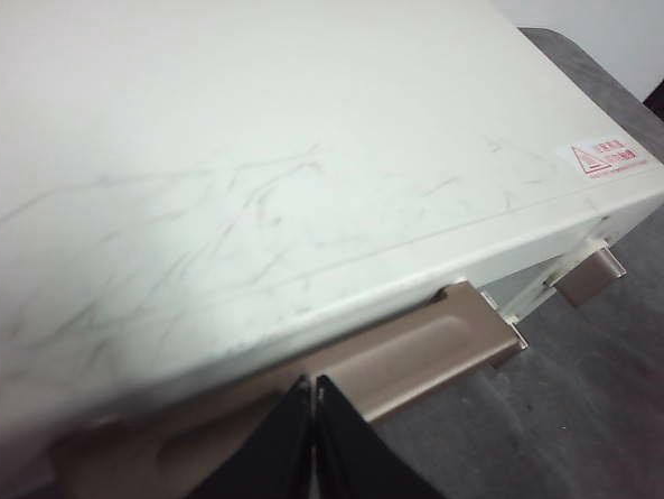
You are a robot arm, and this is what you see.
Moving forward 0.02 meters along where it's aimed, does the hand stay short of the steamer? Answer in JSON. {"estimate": true}
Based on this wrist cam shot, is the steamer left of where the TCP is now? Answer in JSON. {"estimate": true}
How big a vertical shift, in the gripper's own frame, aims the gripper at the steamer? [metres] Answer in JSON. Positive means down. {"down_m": -0.040}
